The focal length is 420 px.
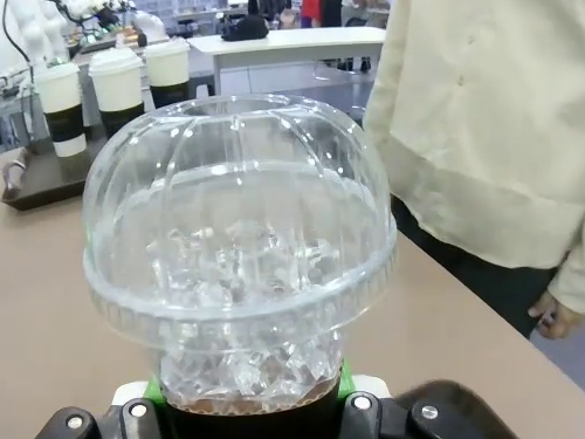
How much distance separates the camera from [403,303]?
37.9cm

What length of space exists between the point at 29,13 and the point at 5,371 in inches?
90.25

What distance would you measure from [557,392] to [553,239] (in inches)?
11.34

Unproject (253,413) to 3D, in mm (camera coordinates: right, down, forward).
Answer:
(-9, 45, 92)

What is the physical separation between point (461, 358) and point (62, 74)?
2.411 feet

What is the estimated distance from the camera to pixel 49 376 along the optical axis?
0.306 metres

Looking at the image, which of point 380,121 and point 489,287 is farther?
point 380,121

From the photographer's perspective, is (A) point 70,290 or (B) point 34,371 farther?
(A) point 70,290

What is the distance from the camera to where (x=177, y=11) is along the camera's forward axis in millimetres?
5543

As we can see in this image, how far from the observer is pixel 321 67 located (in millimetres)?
5306

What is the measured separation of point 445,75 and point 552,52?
0.158 meters

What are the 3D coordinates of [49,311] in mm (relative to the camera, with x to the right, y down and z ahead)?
(-247, 93, 376)

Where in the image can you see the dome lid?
(238, 223)

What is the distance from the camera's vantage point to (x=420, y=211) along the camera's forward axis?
627mm

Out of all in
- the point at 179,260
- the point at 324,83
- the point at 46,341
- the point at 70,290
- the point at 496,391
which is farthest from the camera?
the point at 324,83

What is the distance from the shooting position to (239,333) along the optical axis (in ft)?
0.280

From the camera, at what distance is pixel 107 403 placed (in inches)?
11.31

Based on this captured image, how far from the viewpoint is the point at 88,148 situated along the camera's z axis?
2.450ft
